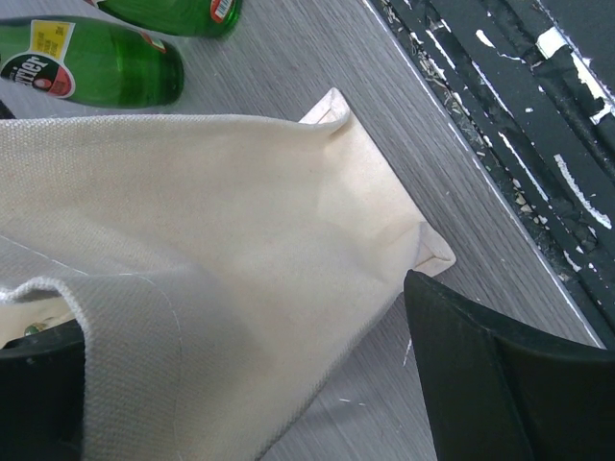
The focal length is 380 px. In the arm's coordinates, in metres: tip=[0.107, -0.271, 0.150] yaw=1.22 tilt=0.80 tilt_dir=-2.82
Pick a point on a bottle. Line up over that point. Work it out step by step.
Bottle: at (86, 61)
Spot straight below the gripper: (411, 211)
Gap right in the image ~ -0.222 m
Gap up in the image ~ 0.099 m
Image right, in the arm's axes = (cos(yaw), sin(yaw)) = (cos(1.22), sin(1.22)) = (0.344, 0.939)
Image up, in the arm's axes = (-sin(yaw), cos(yaw)) = (-0.939, 0.344)
Move = gap right * image right + gap up * image up = -0.222 * (0.344, 0.939) + 0.099 * (-0.939, 0.344) = (-0.169, -0.174) m
New position = tip + move = (0.107, -0.271) + (-0.169, -0.174) = (-0.062, -0.445) m
Length of the move = sqrt((-0.169)**2 + (-0.174)**2) = 0.243 m
Lined up before the move (within 0.02 m)? 0.243 >= 0.02, so no
